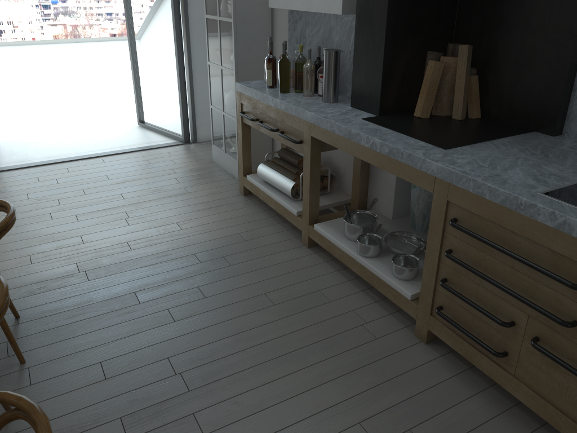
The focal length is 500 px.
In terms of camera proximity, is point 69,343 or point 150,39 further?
point 150,39

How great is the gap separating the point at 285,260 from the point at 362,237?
1.94ft

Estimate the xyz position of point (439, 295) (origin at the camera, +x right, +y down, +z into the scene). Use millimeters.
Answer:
(736, 458, 2430)

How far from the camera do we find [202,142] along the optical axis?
5769 millimetres

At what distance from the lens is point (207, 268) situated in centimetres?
325

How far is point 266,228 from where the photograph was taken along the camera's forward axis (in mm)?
3774

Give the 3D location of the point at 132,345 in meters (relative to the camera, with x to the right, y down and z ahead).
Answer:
(-0.80, 0.74, 2.56)

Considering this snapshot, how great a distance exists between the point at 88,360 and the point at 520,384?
199 centimetres

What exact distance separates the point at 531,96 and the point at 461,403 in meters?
1.65

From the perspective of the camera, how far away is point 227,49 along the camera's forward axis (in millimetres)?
20585

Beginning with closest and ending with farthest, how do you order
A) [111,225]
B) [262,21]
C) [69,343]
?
[69,343] < [111,225] < [262,21]

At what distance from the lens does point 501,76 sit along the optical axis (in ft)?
9.39

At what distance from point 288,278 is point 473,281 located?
1244 mm

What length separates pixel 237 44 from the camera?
4211 millimetres

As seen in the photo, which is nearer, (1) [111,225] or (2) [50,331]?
(2) [50,331]

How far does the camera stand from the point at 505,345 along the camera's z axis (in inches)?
84.0

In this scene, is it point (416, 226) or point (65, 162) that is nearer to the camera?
point (416, 226)

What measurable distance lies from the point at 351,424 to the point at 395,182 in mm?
1667

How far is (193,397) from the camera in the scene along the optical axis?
7.37 feet

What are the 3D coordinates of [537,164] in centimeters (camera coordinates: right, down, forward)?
(112, -16, 225)

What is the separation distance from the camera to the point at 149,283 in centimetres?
308

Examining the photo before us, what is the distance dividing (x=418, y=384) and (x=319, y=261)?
1182 millimetres

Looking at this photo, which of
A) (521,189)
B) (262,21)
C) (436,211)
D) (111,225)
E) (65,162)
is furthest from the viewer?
(65,162)
